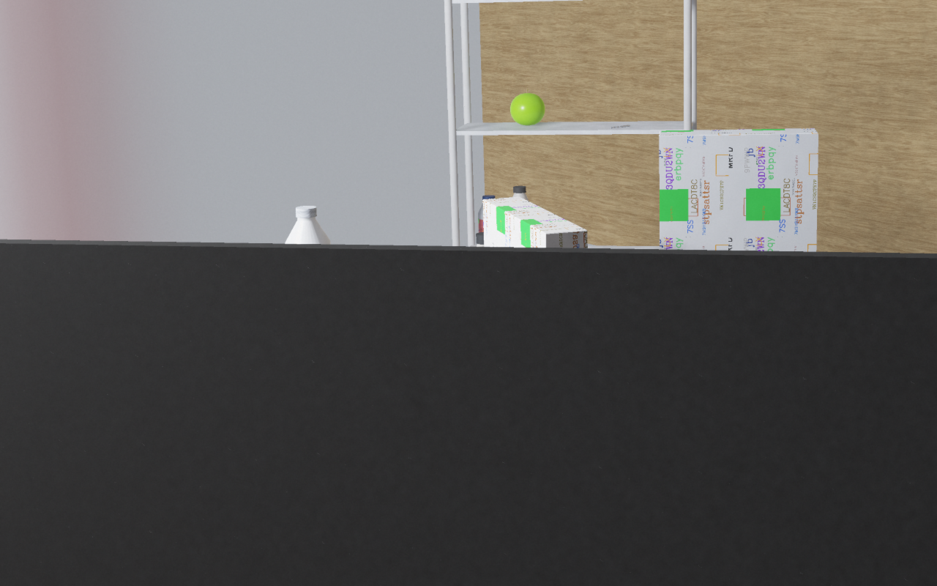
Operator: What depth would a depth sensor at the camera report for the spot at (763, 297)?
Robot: That's 4.3 ft.
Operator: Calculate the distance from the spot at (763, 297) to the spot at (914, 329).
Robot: About 0.4 ft apart.
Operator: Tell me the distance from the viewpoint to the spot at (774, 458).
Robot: It's about 4.4 ft away.
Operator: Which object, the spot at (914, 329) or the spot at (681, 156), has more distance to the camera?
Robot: That would be the spot at (681, 156).
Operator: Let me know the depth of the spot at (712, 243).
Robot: 6.6 ft or so.
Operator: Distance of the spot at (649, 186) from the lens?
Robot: 21.0 ft, roughly.
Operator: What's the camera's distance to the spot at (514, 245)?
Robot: Maybe 6.3 ft.
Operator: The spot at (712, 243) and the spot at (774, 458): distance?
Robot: 2.3 ft
